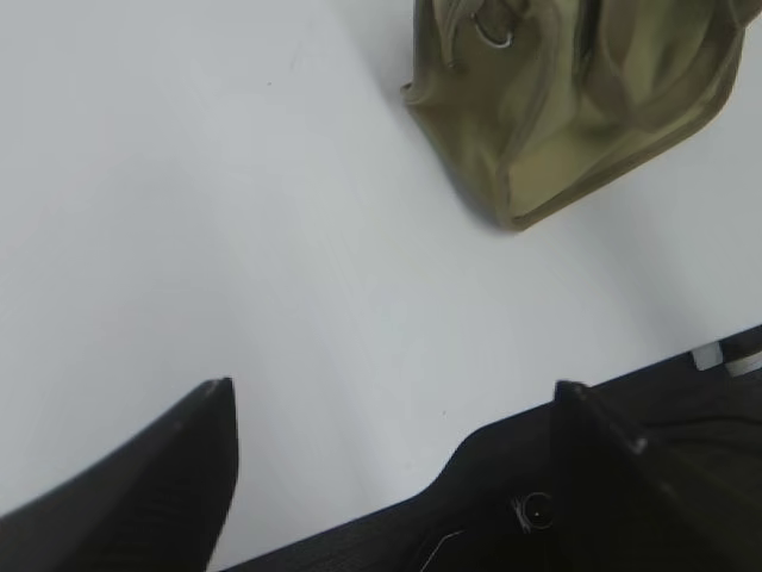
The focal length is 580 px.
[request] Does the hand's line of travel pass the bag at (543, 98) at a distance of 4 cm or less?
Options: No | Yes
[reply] No
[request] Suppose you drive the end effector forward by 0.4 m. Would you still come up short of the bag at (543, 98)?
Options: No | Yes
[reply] No
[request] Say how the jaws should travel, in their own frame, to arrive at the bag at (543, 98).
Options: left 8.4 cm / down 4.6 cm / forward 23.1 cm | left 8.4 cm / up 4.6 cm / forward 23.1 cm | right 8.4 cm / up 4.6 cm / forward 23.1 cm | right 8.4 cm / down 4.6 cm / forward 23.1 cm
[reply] right 8.4 cm / up 4.6 cm / forward 23.1 cm
